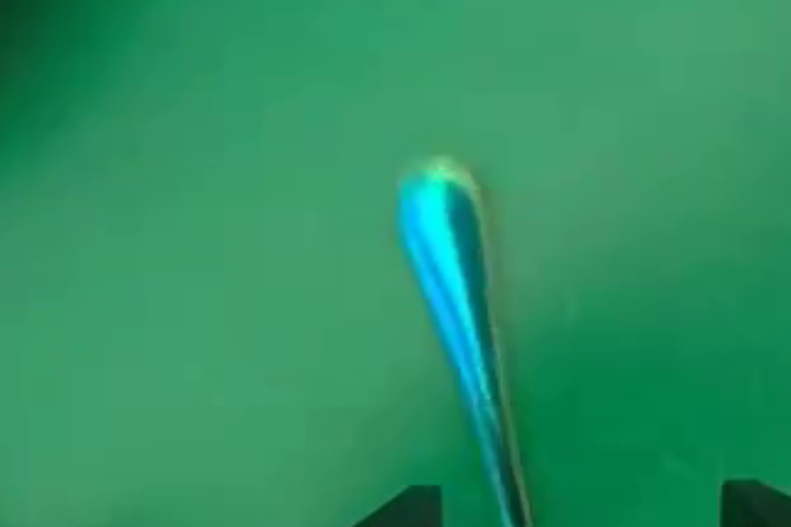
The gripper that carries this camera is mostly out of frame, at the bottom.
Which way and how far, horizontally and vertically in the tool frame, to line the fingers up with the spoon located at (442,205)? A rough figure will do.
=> 0.02 m left / 0.03 m up
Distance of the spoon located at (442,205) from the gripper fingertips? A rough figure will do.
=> 0.09 m
